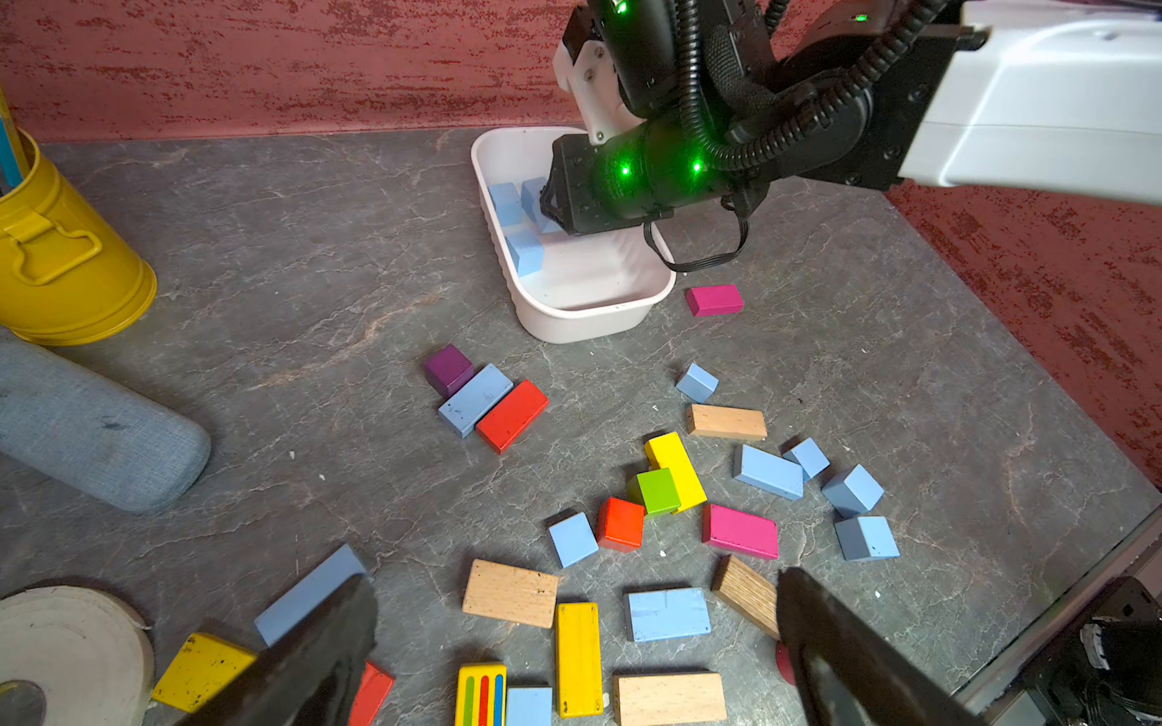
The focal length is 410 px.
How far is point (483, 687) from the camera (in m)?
0.244
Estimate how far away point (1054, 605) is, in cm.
38.5
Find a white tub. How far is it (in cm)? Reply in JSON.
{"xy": [603, 278], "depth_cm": 46.0}
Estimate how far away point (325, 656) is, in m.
0.077
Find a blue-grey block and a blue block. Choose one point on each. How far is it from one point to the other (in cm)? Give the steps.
Blue-grey block: at (865, 533), depth ≈ 34.6 cm
Blue block: at (490, 384), depth ≈ 35.6 cm
Gap across the image ≈ 34.2 cm
Depth gap = 35.6 - 34.6 = 1.0 cm
Distance = √(gap across the image² + depth gap²) = √(34.2² + 1.0²) = 34.2 cm
